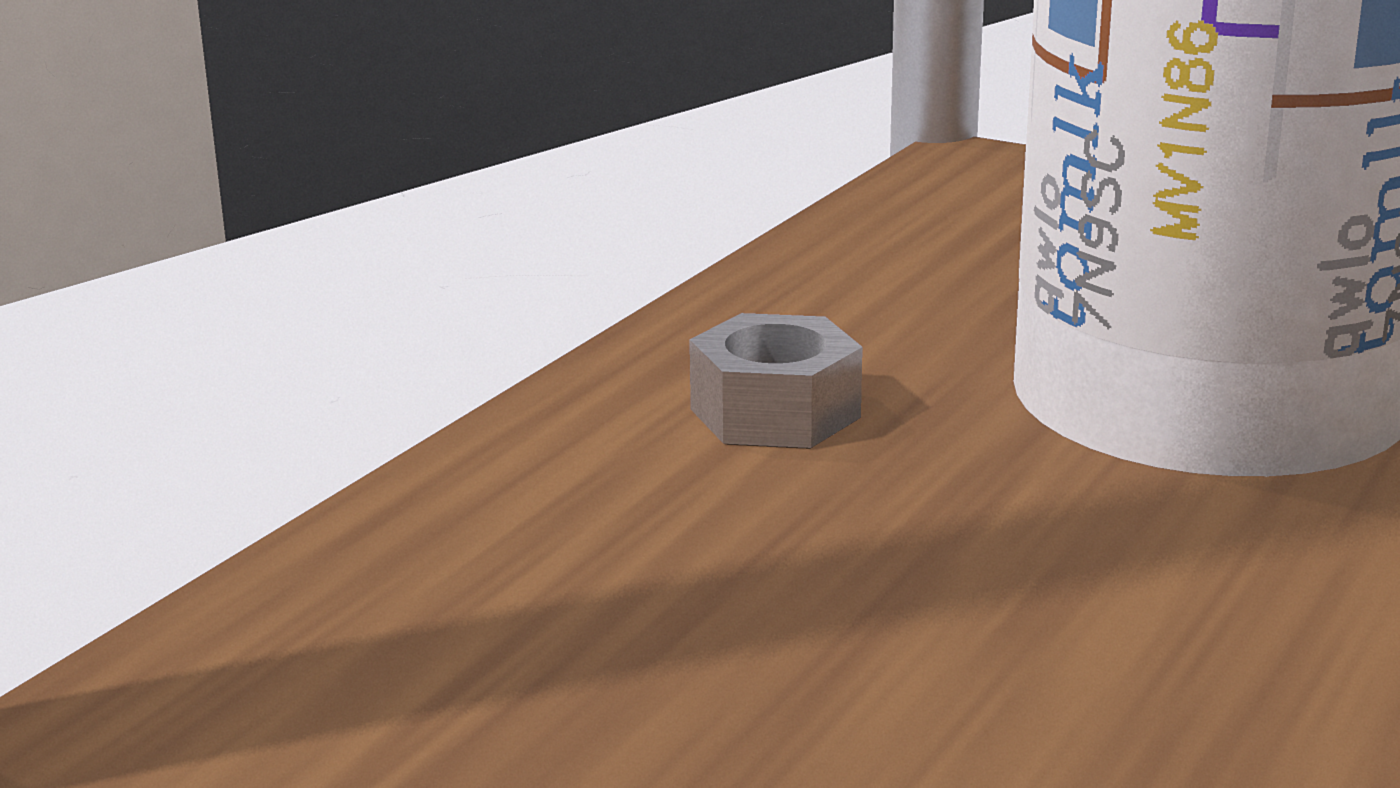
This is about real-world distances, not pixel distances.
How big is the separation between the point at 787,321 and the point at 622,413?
0.081ft

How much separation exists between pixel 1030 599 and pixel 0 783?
0.106m

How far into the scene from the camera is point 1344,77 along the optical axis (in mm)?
223

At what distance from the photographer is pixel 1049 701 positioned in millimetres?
200

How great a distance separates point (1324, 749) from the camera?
191 millimetres

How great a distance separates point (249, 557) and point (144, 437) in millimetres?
73

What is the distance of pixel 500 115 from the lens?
3.415m

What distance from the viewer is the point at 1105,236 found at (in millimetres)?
240

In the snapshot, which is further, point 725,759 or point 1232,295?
point 1232,295

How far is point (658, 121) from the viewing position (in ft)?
1.429

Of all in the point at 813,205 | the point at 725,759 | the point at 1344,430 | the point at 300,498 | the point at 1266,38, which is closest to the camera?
the point at 725,759

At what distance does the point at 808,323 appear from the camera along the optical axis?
0.862 ft

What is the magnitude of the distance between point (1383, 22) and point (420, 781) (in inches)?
5.19

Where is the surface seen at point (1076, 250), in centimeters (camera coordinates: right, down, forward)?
(4.6, -1.7, 24.4)

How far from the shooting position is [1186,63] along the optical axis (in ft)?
0.740

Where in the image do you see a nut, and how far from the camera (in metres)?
(775, 390), 0.249 metres

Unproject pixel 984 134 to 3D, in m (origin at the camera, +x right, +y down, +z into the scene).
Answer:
(0.060, -0.055, 0.424)

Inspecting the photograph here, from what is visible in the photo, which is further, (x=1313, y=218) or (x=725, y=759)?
(x=1313, y=218)
